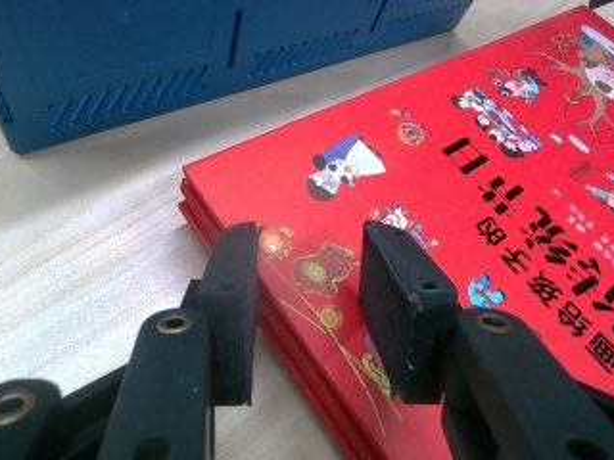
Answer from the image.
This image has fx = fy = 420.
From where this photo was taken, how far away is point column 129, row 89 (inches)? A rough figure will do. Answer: 5 inches or so.
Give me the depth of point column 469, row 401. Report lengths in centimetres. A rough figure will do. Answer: Point column 469, row 401 sits about 6 centimetres away.
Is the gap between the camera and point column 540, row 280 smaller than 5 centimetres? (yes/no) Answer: No.
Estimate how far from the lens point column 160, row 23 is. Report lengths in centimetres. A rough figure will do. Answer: The depth is 13 centimetres.
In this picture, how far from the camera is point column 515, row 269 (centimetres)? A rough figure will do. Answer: Estimated at 11 centimetres.
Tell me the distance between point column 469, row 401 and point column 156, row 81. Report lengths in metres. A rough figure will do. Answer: 0.14 metres
